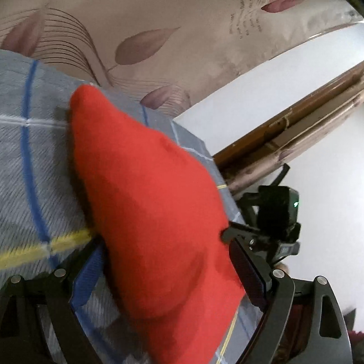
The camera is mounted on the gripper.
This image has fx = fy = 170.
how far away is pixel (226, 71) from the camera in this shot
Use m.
0.308 meters.
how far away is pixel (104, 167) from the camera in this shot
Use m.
0.104 meters.
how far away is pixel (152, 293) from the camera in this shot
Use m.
0.094 meters.
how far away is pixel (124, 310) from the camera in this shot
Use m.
0.093 meters.
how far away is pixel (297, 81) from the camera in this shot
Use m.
0.474 meters.
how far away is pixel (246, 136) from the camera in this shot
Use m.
0.834 meters.
